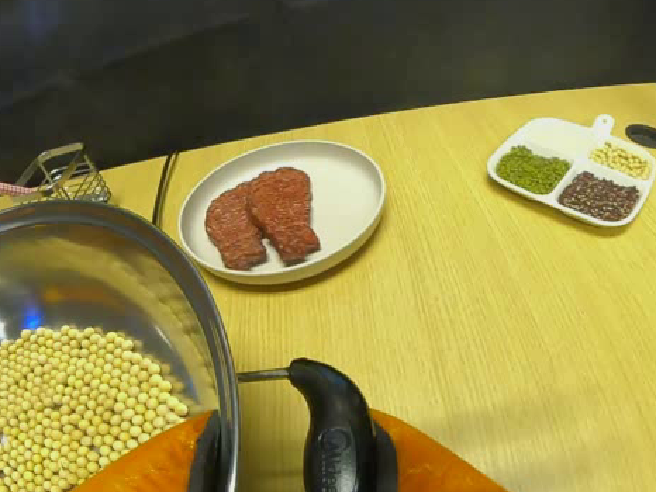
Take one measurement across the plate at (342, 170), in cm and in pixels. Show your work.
Actual size ~ 20.1 cm
Edge pixels: (179, 212), (380, 212)
Apparent size = 380 - 179 = 201 px
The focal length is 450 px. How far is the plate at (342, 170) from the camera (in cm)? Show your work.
Distance = focal length * actual size / apparent size = 450 * 20.1 / 201 = 45.0 cm
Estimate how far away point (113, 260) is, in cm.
19.9
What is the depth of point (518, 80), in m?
0.56
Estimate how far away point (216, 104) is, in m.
0.62
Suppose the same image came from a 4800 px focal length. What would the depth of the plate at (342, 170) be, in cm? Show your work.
Distance = focal length * actual size / apparent size = 4800 * 20.1 / 201 = 480.0 cm
